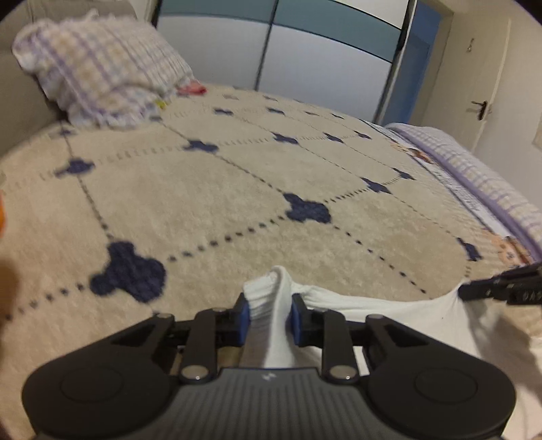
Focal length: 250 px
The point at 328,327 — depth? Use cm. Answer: The point at 328,327 sits about 8.9 cm away.
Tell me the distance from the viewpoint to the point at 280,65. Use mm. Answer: Depth: 1347 mm.
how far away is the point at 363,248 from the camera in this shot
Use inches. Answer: Its depth is about 10.0 in.
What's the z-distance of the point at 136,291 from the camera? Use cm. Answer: Looks like 15.6 cm.
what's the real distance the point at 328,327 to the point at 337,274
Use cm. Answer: About 13.2 cm apart.
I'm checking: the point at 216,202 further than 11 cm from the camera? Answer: Yes.
